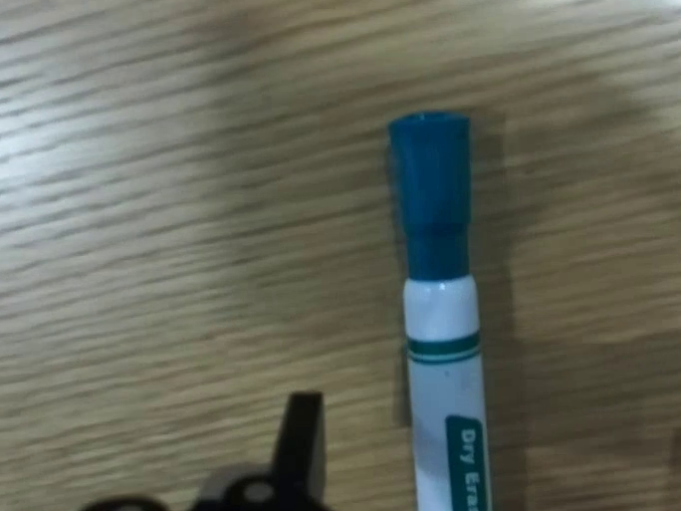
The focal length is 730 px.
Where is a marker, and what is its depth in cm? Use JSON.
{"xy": [430, 132], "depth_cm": 15.1}
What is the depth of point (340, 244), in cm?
17.7
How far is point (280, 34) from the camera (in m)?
0.163
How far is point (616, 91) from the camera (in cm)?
16.3
